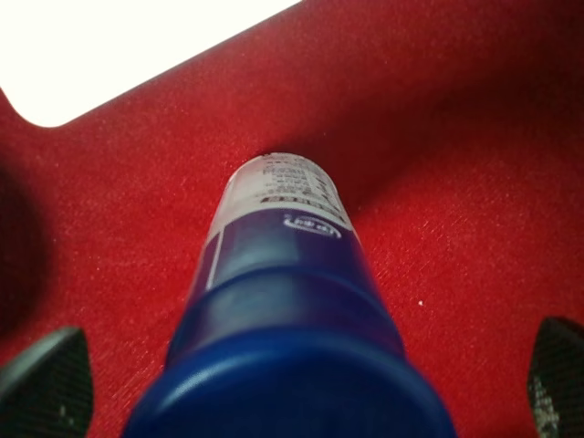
Operator: Give me the range from the camera to the blue cap at pixel [292, 365]. [inches]
Robot: 2.8 inches.
Operator: Please tell me the depth of the spot at [380, 212] as seen from the camera. [inches]
Robot: 9.7 inches.
Operator: Is the spot at [293, 250] or the spot at [123, 139] the nearer one?
Robot: The spot at [293, 250].
Operator: The spot at [332, 153] to the spot at [293, 250], how far, in inches?
Robot: 5.3 inches.
Operator: From this vantage point, how far off is the spot at [332, 153], in inches?
Robot: 9.3 inches.
Operator: Is the distance from the camera to the spot at [62, 88] smaller than the distance from the camera to the spot at [479, 161]?
Robot: Yes.
Operator: Estimate how far the blue cap at pixel [292, 365] lies from the spot at [479, 161] in the physical scene. [inches]
Robot: 7.6 inches.
Operator: Estimate depth: the spot at [36, 326]. [inches]
Robot: 10.0 inches.
